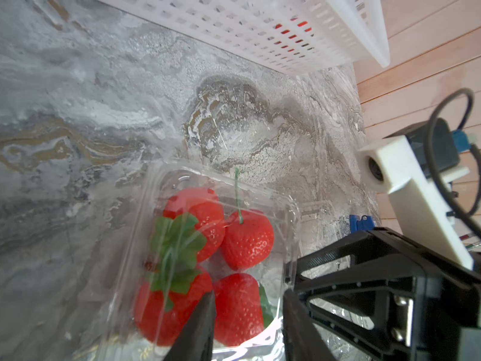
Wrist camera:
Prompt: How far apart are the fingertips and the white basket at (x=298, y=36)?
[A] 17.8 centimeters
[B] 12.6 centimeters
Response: A

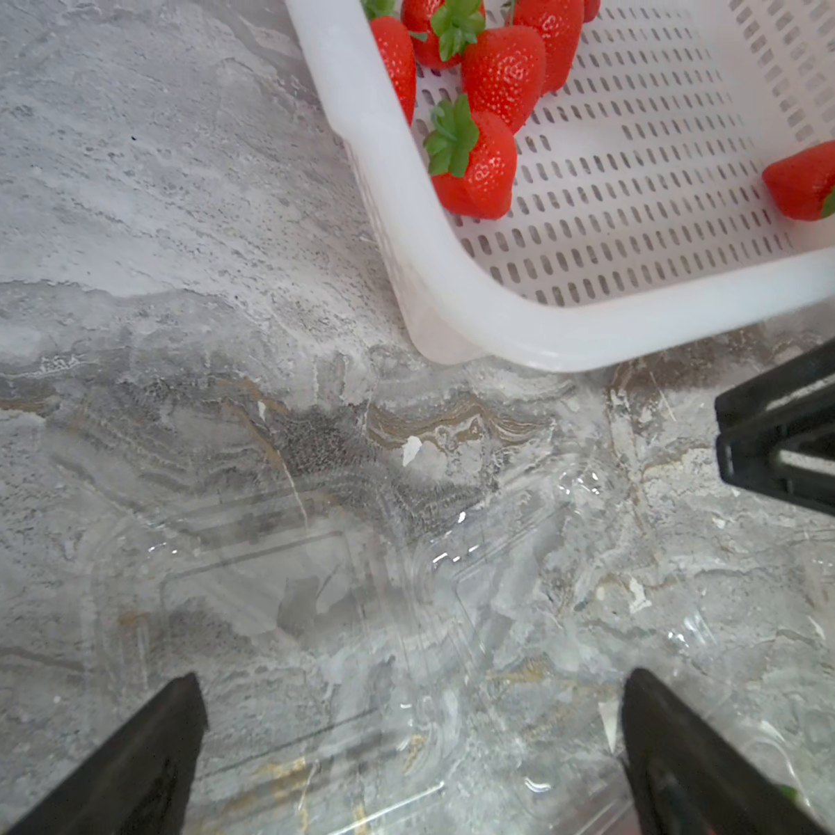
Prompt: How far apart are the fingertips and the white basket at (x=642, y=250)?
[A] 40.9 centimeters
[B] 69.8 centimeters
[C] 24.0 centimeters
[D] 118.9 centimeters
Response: C

